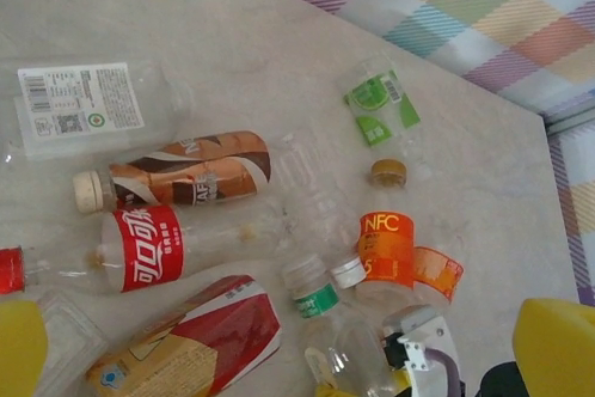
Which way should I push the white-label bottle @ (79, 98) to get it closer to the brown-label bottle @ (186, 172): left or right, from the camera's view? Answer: right
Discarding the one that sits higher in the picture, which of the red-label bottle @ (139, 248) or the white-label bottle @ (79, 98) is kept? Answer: the red-label bottle
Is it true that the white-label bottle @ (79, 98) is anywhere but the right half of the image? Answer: yes
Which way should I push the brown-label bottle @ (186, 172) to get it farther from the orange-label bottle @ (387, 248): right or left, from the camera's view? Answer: left
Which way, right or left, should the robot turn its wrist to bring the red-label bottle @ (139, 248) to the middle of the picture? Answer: left
